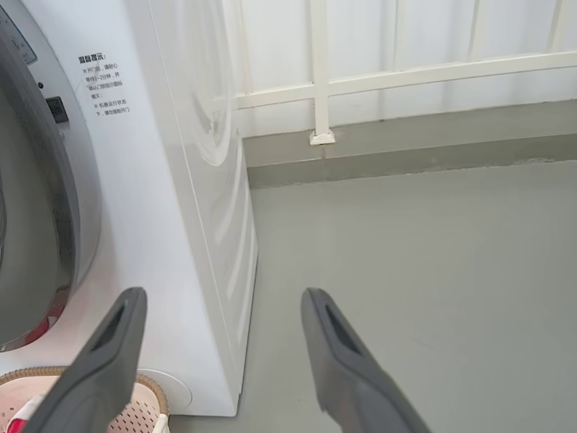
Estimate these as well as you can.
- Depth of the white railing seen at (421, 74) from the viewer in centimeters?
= 127.3
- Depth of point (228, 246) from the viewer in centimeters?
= 58.5
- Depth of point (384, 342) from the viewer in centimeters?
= 69.7
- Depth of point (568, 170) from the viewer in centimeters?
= 119.2
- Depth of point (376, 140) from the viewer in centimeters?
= 130.9
